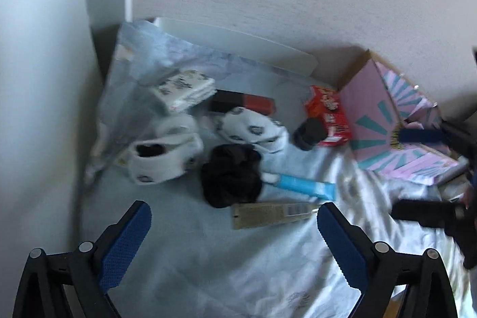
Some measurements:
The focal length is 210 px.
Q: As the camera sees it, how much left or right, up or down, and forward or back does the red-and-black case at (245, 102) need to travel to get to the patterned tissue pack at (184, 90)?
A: left: 6.4 cm, up: 0.4 cm, back: 3.7 cm
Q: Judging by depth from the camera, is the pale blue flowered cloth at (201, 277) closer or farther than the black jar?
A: closer
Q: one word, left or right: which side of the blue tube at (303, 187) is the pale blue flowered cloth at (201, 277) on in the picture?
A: left
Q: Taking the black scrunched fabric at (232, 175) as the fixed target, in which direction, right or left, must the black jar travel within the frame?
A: left
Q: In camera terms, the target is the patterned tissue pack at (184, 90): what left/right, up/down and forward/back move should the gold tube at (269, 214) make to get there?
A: left: 8.6 cm, up: 12.5 cm, forward: 0.4 cm
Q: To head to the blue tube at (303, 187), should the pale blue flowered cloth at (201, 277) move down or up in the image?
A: up
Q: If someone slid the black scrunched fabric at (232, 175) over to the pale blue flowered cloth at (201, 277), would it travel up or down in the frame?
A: down
